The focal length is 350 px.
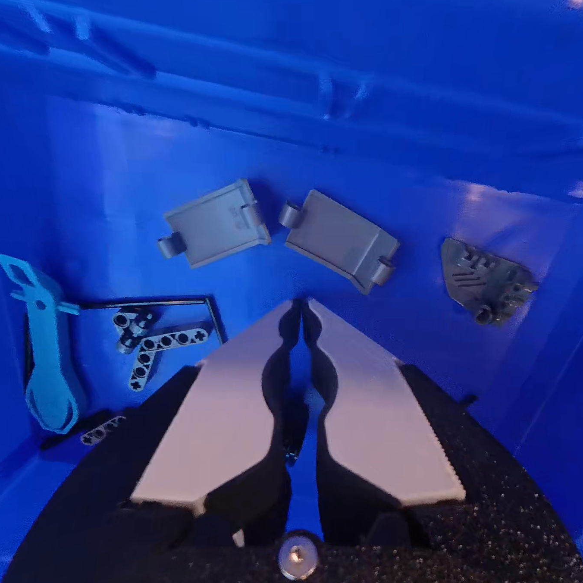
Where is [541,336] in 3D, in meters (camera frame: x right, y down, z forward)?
(0.115, 0.021, 0.152)

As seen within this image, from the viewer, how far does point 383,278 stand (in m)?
0.12

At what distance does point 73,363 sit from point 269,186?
12.9 cm

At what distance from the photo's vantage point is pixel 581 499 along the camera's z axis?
0.435 feet

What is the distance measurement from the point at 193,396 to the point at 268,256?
78 millimetres

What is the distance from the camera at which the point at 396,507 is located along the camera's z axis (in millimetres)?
58

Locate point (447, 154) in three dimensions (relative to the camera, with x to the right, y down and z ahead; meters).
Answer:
(0.043, -0.037, 0.099)

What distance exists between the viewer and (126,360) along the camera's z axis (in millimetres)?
171

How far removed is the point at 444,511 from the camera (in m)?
0.06

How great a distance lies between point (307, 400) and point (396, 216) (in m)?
0.10

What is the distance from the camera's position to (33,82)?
12.2 cm

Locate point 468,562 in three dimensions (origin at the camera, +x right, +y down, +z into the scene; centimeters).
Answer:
(2.8, 4.3, 4.8)

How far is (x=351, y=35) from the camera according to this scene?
0.05 m

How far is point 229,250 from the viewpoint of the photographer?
5.73 inches

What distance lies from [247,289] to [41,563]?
4.52 inches

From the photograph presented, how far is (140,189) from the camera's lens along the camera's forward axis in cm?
14.6
